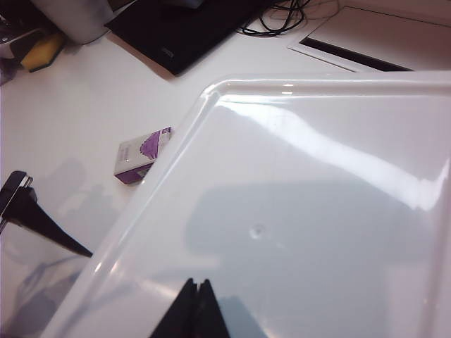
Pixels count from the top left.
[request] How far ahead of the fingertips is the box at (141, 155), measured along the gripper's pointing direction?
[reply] 27.3 cm
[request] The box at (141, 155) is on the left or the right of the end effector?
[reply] left
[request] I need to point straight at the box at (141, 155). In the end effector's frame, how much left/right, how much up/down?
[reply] 10.3 cm left, 10.7 cm down
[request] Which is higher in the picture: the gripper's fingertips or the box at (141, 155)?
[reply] the box at (141, 155)
